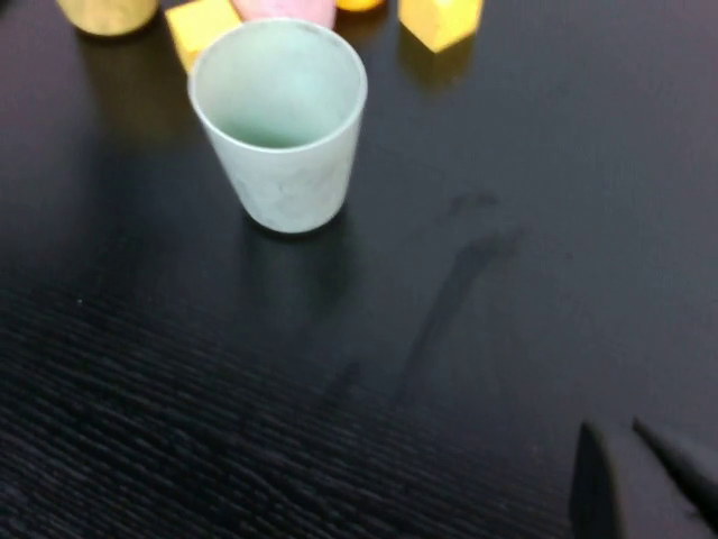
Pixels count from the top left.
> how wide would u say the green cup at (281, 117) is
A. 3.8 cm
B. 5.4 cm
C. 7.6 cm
C.
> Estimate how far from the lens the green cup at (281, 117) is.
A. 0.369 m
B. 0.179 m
A.
